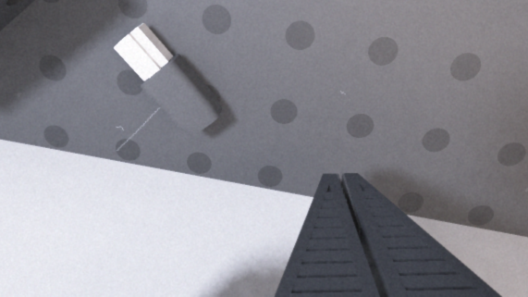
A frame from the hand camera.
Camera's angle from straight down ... 29 degrees
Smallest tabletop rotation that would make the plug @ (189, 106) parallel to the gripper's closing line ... 53 degrees
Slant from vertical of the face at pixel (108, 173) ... 0 degrees
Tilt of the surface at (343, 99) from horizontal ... 0 degrees
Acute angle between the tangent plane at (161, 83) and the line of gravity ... 90 degrees
